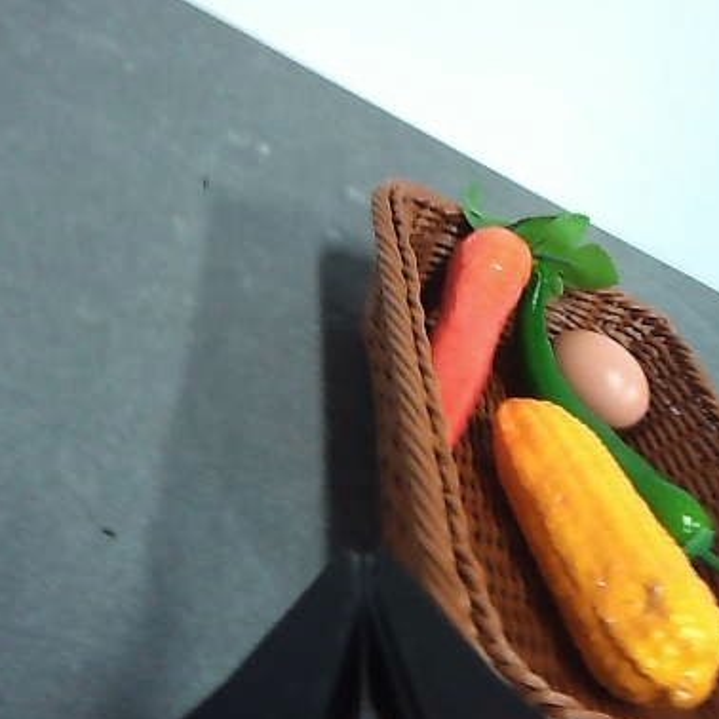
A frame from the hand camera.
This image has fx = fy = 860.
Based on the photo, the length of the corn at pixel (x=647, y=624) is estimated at 13.5 cm.
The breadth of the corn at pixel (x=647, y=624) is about 4.4 cm.
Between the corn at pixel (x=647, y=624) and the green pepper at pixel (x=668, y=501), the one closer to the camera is the corn.
